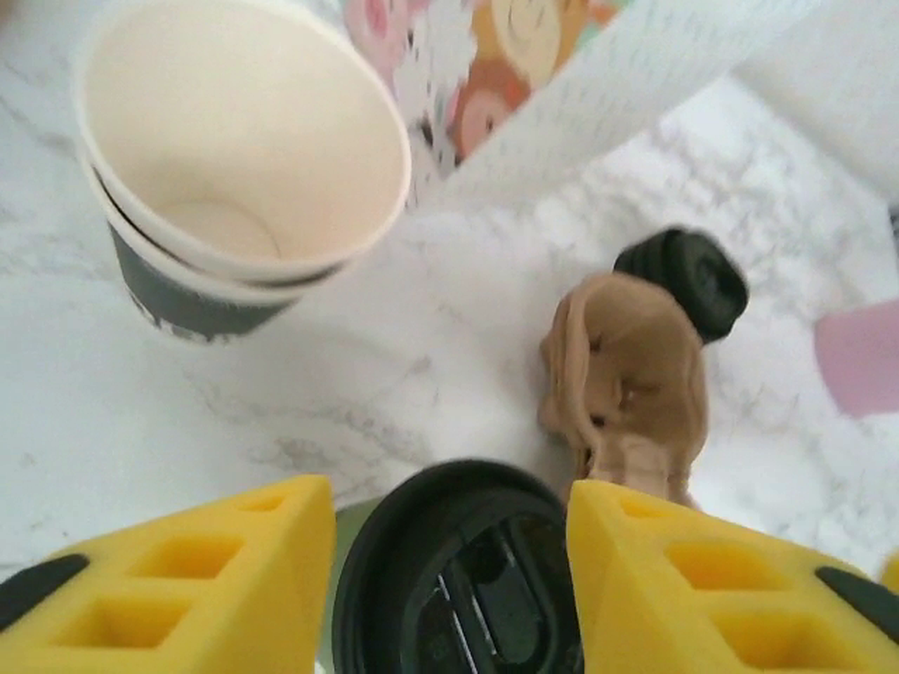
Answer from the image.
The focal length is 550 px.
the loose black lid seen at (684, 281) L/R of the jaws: Right
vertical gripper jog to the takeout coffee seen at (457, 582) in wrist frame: 0.056 m down
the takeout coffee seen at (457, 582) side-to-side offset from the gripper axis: 0.001 m right
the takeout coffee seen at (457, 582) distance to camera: 0.145 m
